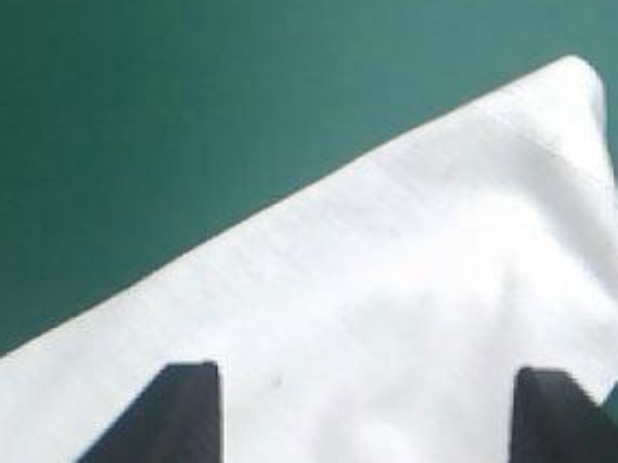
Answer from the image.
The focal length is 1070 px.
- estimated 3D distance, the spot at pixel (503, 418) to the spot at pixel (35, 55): 14cm
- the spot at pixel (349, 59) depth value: 24cm
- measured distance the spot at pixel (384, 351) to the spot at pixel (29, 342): 8cm
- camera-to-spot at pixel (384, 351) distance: 23cm
